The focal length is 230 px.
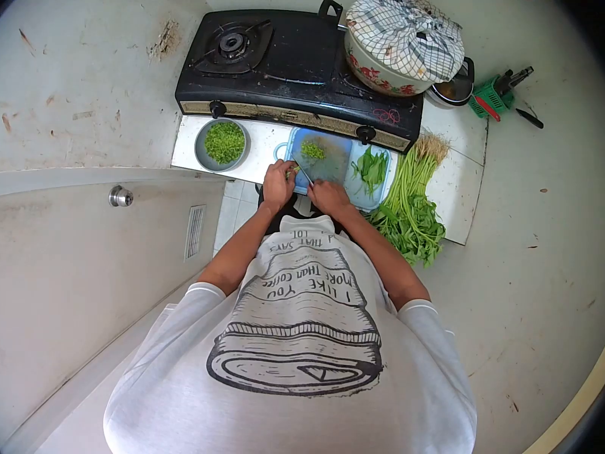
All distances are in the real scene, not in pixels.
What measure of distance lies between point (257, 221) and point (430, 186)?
563 mm

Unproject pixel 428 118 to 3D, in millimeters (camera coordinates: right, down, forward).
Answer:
(421, -360, 628)

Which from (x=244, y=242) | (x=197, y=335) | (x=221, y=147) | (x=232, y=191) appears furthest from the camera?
(x=232, y=191)

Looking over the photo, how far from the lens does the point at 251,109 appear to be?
1.916ft

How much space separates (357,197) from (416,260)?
0.965ft

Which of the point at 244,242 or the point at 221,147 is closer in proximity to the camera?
the point at 244,242

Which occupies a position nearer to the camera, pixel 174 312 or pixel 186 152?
pixel 174 312

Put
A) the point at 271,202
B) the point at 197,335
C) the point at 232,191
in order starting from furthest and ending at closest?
the point at 232,191 → the point at 271,202 → the point at 197,335

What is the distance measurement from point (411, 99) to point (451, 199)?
14.32 inches

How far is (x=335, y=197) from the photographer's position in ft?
1.878

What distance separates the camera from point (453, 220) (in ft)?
2.255

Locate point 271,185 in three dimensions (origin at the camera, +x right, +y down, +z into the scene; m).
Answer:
(-0.077, -0.104, 0.576)

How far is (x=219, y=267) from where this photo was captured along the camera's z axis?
15.46 inches

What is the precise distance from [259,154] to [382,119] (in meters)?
0.373

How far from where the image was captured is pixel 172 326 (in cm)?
24.5

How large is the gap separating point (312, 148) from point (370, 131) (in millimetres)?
171

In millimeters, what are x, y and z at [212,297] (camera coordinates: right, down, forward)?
(-137, 107, 324)

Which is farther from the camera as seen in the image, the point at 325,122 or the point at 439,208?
the point at 439,208

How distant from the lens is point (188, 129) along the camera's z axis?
66.7 cm

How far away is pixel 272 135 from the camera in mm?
664

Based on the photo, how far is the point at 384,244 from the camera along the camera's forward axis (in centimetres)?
45.7

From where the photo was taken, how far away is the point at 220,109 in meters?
0.601

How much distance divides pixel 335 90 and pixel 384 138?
187 mm
